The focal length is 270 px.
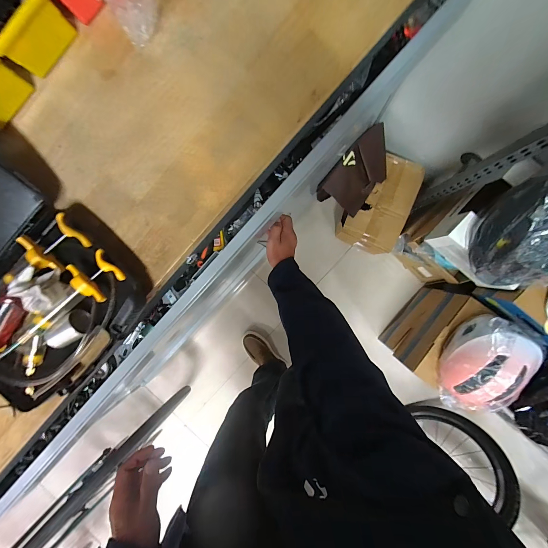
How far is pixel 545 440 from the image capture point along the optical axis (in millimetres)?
794

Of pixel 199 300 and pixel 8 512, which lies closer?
pixel 199 300

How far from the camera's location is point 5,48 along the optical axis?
0.35 meters

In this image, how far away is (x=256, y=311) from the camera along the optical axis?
1302 mm

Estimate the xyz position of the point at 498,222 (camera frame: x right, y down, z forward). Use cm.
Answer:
(53.9, -12.4, 65.6)

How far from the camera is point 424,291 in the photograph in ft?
3.80

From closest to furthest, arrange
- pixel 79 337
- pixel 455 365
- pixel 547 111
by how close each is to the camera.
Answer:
pixel 79 337
pixel 547 111
pixel 455 365

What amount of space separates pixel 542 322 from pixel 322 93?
819 millimetres

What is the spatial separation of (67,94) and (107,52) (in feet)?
0.29

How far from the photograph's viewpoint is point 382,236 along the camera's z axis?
3.570 feet

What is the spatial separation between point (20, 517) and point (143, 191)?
6.648ft

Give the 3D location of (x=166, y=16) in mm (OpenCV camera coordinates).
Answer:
(-154, -367, 390)

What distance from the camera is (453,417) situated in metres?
1.03

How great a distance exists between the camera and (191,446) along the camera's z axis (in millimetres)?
1232

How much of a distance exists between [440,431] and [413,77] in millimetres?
1300

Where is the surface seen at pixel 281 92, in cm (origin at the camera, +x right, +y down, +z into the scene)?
(1.1, -26.4, 39.9)

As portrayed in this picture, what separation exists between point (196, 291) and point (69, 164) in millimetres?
277

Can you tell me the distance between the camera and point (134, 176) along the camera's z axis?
417 mm

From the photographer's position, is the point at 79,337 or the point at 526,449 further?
the point at 526,449

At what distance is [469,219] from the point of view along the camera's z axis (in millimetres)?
742

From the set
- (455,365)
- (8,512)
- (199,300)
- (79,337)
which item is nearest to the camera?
(79,337)

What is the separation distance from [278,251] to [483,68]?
72.8 centimetres

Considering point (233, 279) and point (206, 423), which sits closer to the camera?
point (233, 279)
